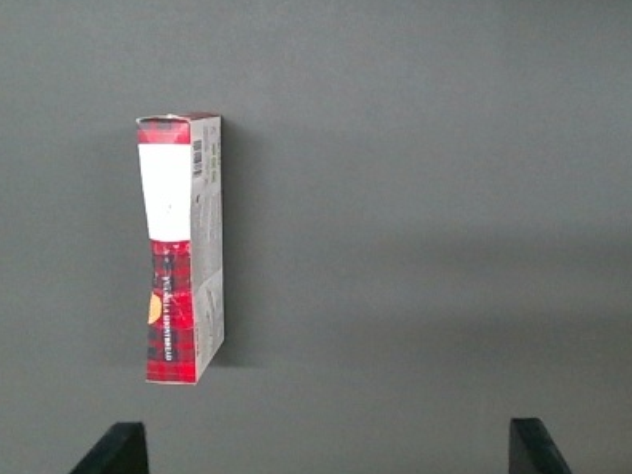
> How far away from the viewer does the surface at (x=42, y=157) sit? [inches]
The camera is 21.9 in from the surface at (x=42, y=157).
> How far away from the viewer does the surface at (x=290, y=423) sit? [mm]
About 592 mm.
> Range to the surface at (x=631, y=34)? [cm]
Maybe 49.4 cm.
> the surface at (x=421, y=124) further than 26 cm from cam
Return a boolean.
true
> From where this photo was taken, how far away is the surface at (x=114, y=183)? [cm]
I'd say 55.5 cm.
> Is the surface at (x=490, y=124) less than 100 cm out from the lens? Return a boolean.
true
